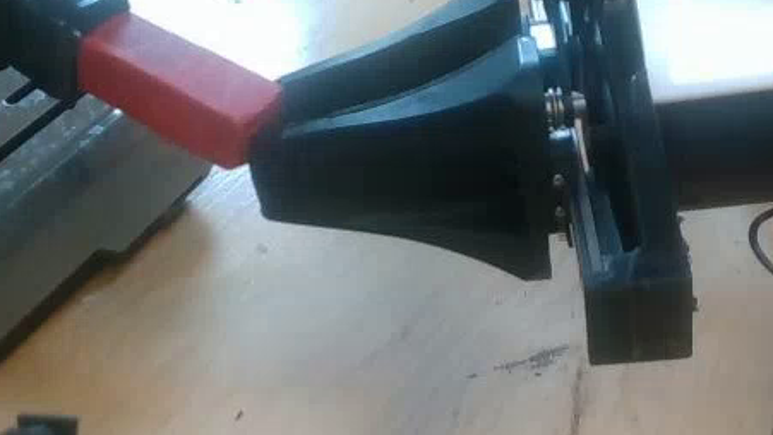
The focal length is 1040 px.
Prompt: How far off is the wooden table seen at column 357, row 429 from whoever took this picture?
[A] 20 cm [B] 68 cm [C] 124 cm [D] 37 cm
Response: [D]

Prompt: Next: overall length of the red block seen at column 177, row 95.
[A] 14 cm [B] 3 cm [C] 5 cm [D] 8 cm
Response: [C]

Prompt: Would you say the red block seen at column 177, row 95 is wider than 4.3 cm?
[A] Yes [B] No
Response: [B]

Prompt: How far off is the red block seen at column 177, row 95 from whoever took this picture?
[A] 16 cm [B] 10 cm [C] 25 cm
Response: [C]

